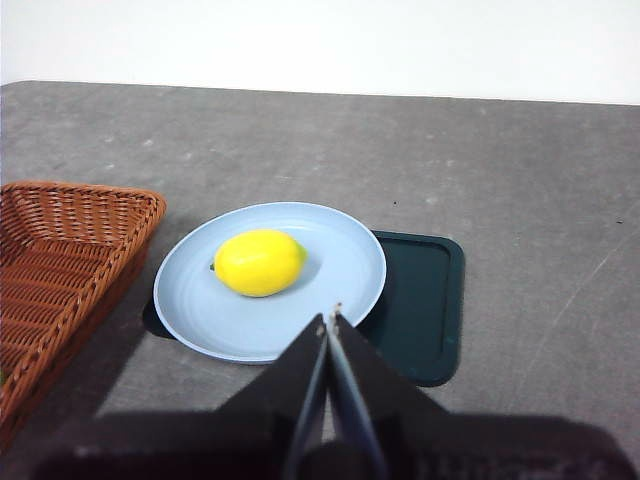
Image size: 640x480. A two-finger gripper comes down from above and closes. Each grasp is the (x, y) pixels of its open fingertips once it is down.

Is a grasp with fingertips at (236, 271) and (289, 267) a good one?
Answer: No

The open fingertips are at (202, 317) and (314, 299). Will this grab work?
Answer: No

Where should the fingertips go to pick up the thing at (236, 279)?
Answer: [[212, 273], [314, 265]]

